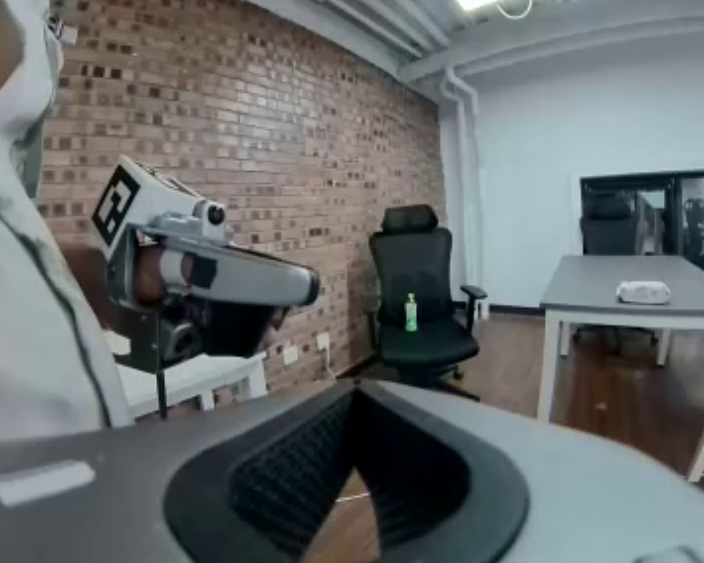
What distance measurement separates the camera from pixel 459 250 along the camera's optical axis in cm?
294.0

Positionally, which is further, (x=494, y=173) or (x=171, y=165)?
(x=494, y=173)

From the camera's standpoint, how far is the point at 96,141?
80.0 cm

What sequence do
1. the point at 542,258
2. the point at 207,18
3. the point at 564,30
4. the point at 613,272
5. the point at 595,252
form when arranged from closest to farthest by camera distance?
the point at 207,18 < the point at 613,272 < the point at 564,30 < the point at 595,252 < the point at 542,258

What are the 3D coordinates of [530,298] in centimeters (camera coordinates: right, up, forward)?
(163.9, -19.3, 253.6)

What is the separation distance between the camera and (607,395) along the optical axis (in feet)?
4.374

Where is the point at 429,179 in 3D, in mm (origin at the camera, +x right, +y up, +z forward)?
(732, 949, 2641)

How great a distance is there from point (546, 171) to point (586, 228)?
61.2cm

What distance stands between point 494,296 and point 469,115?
1743mm

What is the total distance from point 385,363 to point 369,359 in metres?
0.759

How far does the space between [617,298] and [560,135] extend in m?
1.966

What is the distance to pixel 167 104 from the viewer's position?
96.3 cm

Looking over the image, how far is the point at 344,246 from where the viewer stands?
6.000 ft

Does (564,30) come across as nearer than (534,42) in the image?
Yes

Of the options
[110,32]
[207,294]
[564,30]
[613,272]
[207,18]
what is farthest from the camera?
[564,30]

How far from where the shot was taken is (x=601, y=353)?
68.53 inches

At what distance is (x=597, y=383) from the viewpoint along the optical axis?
145.9 cm

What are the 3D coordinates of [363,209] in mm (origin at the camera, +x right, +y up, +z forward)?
(80, 481, 1948)

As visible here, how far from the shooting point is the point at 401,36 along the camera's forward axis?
177.2cm

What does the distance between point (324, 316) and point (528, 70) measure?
2743 mm

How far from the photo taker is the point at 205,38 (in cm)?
100.7

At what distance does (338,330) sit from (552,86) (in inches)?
106.57
